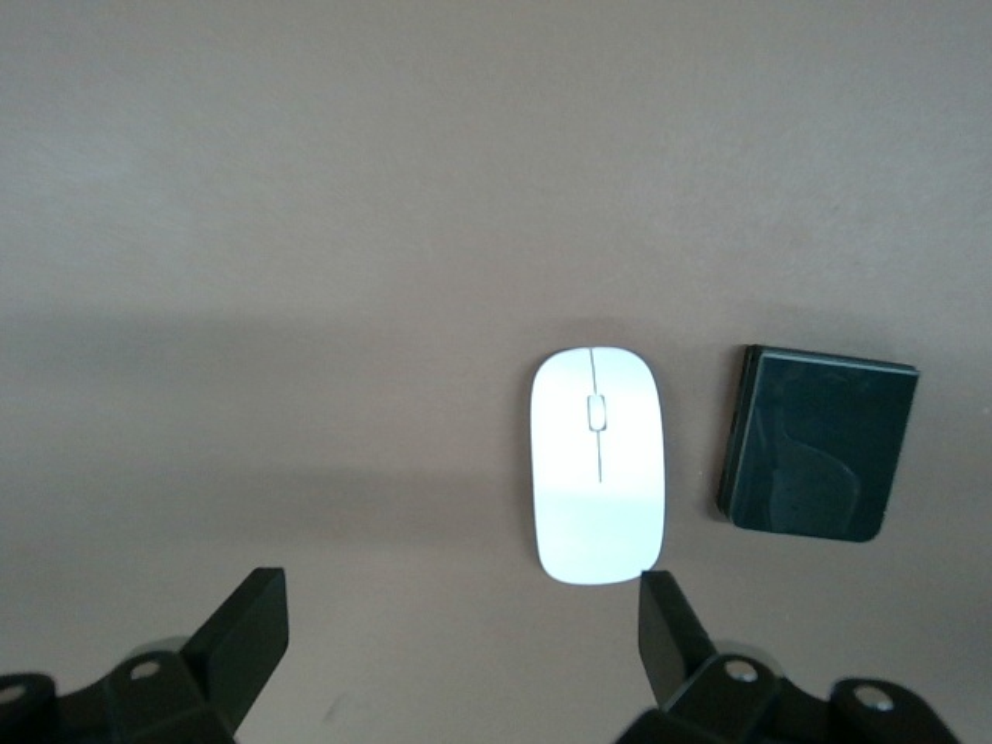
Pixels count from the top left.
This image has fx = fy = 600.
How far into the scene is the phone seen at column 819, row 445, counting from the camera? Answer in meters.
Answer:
0.271 meters.
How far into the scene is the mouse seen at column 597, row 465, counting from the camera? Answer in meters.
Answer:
0.259 meters.
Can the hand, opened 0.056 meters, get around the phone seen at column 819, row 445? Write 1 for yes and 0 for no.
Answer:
0
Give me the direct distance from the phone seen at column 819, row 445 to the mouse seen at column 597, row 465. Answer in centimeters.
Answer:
10.4 centimeters.
